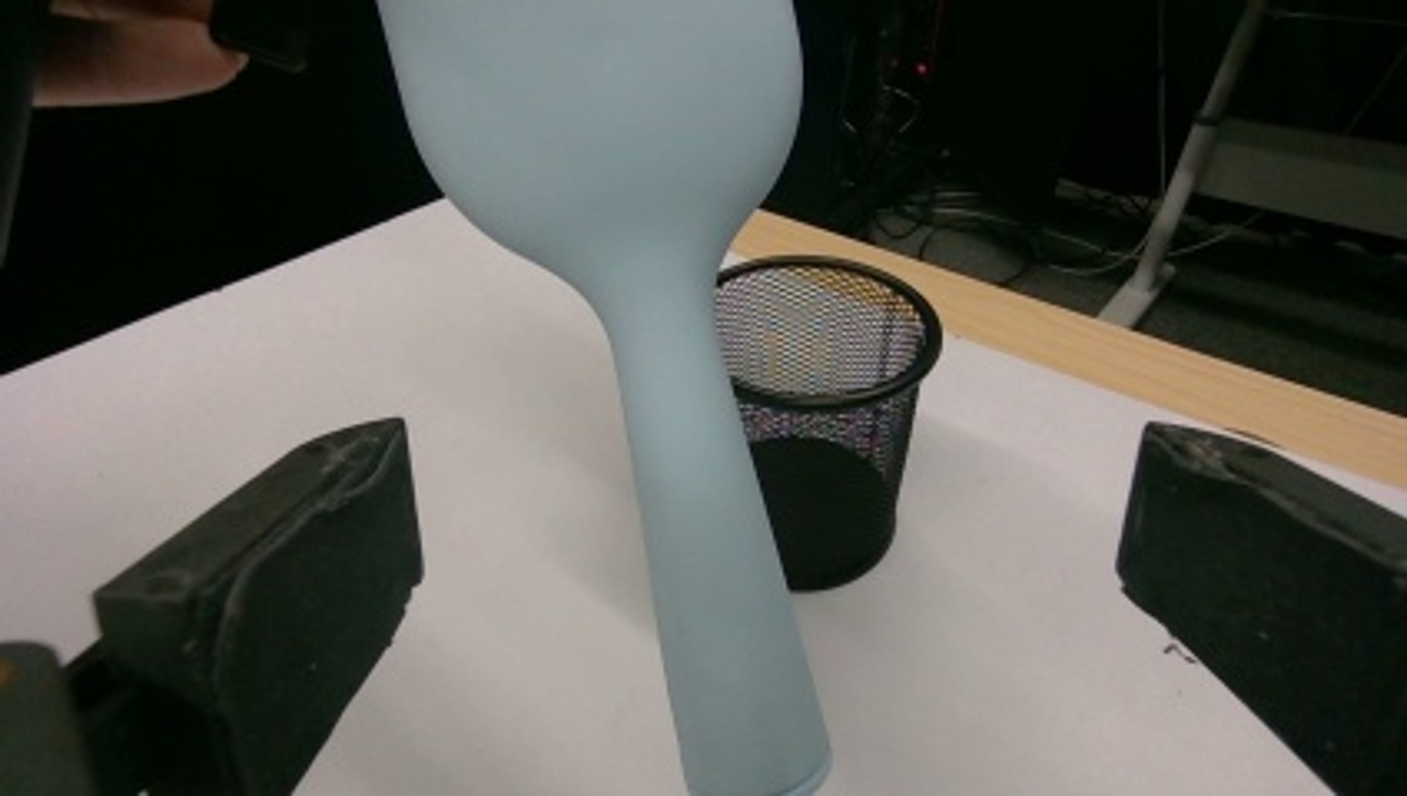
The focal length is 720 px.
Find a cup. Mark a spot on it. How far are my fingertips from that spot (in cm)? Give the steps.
Where the fingertips would meet: at (759, 439), depth: about 11.2 cm
Cup: at (827, 330), depth: about 28.4 cm
Forward = object depth - fingertip depth = 28.4 - 11.2 = 17.2 cm
Right of the fingertips: about 4.1 cm
Down from the fingertips: about -3.3 cm
Distance = sqrt(forward^2 + right^2 + down^2) = sqrt(17.2^2 + 4.1^2 + (-3.3)^2) = 18.0 cm
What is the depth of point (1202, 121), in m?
1.289
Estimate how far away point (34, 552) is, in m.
0.306
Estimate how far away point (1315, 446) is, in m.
0.356
